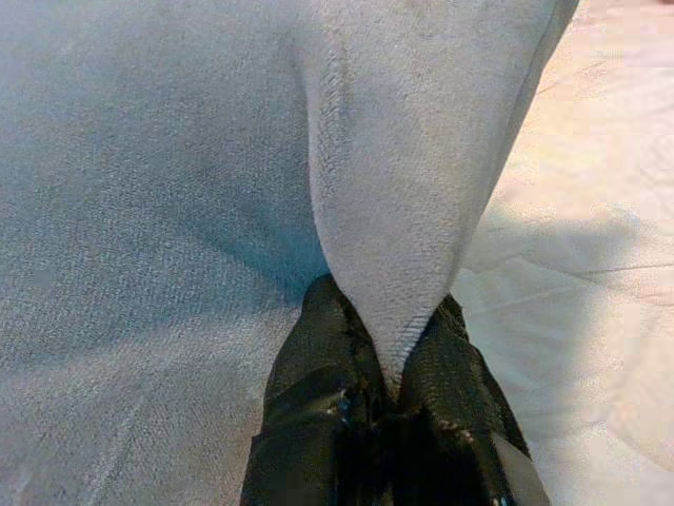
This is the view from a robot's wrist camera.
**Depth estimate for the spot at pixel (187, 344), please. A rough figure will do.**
0.09 m.

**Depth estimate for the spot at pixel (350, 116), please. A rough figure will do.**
0.08 m.

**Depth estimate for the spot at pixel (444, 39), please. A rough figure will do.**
0.09 m.

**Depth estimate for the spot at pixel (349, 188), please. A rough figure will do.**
0.08 m.

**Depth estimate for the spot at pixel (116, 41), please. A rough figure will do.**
0.10 m.

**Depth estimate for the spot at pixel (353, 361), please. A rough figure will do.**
0.06 m.

